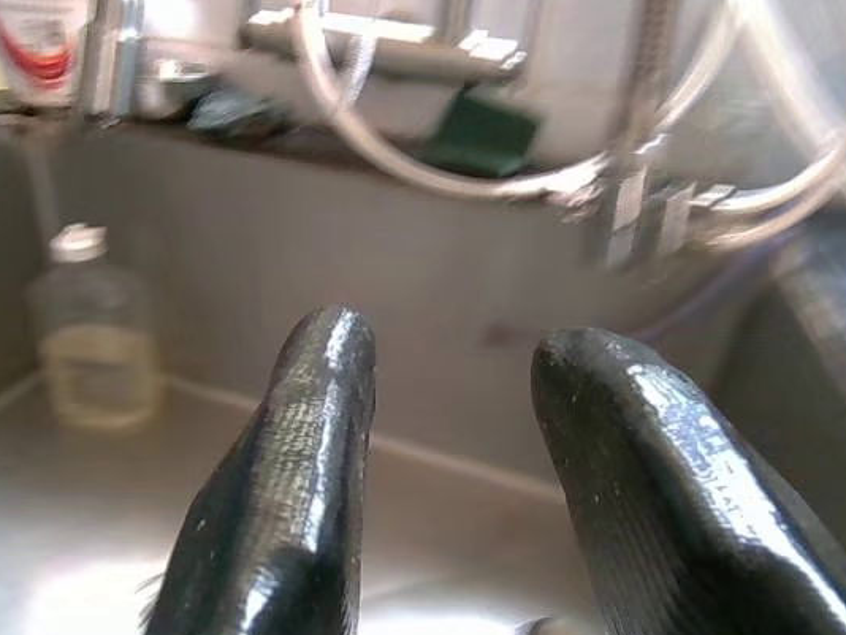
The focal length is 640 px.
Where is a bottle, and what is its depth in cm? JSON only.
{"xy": [89, 304], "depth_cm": 47.4}
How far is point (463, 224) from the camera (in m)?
0.415
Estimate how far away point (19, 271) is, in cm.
52.2
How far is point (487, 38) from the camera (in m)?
0.394
